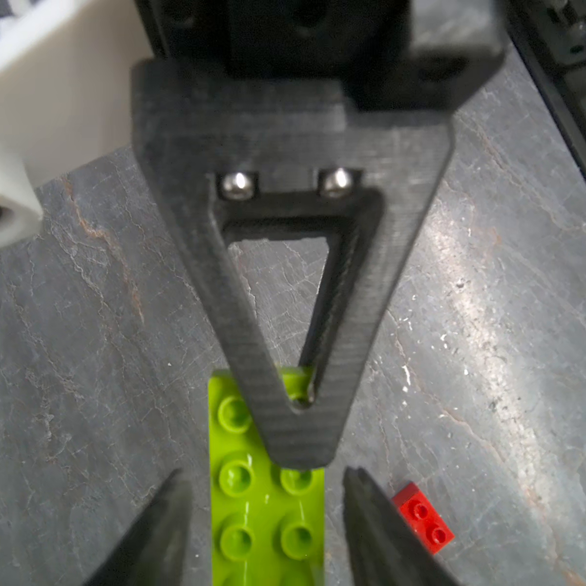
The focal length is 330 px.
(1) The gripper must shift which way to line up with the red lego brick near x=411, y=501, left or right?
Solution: Right
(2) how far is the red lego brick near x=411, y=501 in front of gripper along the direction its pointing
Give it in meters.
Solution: 0.073 m
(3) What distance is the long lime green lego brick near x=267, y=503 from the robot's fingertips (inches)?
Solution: 0.4 in
